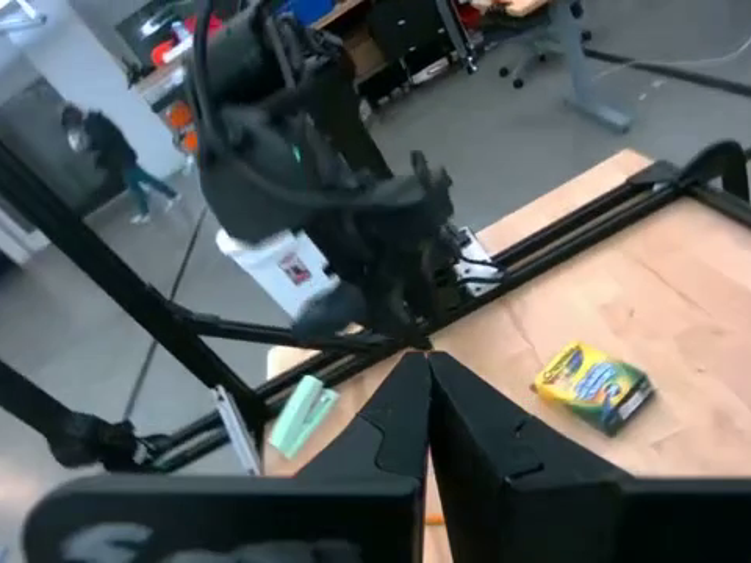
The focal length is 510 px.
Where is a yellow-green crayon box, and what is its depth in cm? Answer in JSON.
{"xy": [589, 382], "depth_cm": 54.0}
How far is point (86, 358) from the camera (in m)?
3.684
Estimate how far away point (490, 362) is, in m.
0.669
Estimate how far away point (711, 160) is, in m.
0.684
